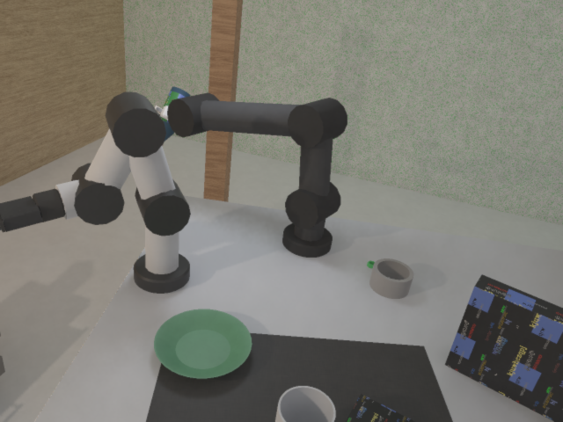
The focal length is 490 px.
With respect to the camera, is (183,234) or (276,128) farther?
(183,234)

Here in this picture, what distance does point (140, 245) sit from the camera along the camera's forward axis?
2.783 metres

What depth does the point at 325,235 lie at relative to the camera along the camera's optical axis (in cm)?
126.9

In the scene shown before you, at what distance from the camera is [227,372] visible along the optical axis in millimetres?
841

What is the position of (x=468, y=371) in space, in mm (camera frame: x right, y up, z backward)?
(355, -305, -925)

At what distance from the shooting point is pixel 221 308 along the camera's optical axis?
40.24 inches

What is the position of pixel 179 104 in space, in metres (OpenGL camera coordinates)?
(-0.254, 0.267, -1.216)

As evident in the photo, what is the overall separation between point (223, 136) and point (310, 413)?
63.96 inches

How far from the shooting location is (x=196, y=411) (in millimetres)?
791

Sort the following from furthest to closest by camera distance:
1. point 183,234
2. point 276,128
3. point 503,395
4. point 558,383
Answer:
point 183,234 > point 276,128 > point 503,395 > point 558,383

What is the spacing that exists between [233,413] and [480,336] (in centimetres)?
46.1

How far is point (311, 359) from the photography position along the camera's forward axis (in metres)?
0.923

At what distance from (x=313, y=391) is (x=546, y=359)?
0.411 metres

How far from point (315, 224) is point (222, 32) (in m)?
1.184

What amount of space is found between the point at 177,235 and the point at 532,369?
0.717 metres

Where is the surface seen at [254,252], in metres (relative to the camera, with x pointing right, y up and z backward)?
(-0.067, -0.105, -1.221)

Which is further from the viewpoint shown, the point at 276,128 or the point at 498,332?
the point at 276,128

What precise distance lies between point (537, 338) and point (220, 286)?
2.062 ft

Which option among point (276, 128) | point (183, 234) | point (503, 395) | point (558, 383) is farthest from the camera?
point (183, 234)

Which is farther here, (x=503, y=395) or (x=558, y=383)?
(x=503, y=395)

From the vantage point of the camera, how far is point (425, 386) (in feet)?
2.942

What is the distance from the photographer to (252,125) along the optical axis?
117.3cm

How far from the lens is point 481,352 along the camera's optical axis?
89.6 centimetres
